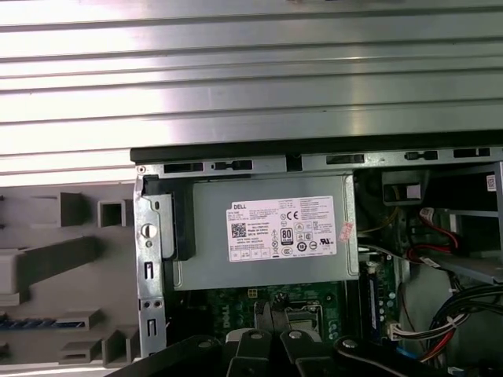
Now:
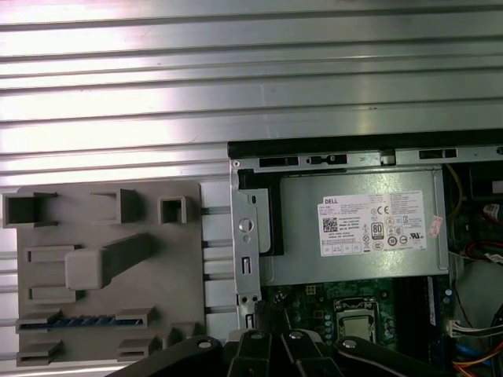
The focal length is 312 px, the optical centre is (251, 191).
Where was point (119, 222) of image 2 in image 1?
[59, 226]
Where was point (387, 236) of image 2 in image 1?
[297, 242]
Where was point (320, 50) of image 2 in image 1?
[268, 53]
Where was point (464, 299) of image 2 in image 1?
[411, 302]
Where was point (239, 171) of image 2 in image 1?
[144, 177]
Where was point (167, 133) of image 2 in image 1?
[112, 137]
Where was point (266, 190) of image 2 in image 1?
[169, 196]
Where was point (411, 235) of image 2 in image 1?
[321, 240]
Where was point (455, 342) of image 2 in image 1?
[396, 345]
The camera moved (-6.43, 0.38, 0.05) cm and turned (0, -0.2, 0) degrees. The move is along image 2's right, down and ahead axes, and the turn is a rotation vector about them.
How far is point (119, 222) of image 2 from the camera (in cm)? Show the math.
Match in image 1: (59, 226)
Lens distortion: small
Without the rotation = (59, 226) rotated by (0, 0.2, 0) degrees = (60, 226)
Disparity in x = 60 - 119 = -59 px
Pixels from centre = 60 - 251 = -191 px
Depth = (focal length · move right - pixels from centre · move ahead) / disparity = (312 · (-6.43) - (-191) · 0.05) / (-59) = (-2006.16 - (-9.55)) / (-59) = -1996.61 / (-59) = 33.8 cm
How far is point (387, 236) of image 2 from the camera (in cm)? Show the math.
Match in image 1: (297, 242)
Lens distortion: small
Without the rotation = (297, 242) rotated by (0, 0.2, 0) degrees = (298, 242)
Disparity in x = 298 - 387 = -89 px
Pixels from centre = 298 - 251 = 47 px
Depth = (focal length · move right - pixels from centre · move ahead) / disparity = (312 · (-6.43) - 47 · 0.05) / (-89) = (-2006.16 - 2.35) / (-89) = -2008.51 / (-89) = 22.6 cm
